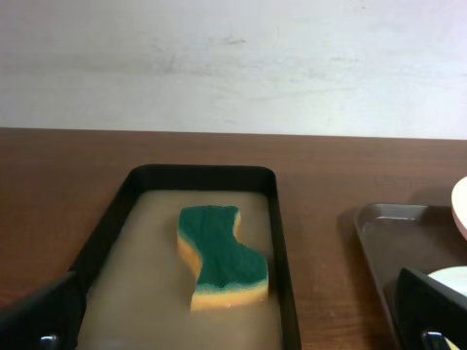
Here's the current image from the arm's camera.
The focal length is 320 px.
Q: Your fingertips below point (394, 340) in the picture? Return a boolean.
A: False
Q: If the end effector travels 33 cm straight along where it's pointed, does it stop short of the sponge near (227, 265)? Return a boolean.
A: False
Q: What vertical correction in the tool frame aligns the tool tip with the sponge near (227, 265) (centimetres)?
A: Down 12.5 cm
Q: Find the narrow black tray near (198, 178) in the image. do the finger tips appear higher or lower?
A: Lower
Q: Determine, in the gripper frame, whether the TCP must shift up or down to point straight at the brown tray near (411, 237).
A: Down
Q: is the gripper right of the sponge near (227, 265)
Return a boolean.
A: True
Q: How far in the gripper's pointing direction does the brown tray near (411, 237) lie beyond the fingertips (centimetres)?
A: Roughly 22.6 cm
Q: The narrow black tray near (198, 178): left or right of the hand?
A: Left
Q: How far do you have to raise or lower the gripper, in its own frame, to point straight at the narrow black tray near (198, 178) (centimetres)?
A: Down 12.1 cm
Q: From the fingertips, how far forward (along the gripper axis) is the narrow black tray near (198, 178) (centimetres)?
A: Roughly 31.7 cm
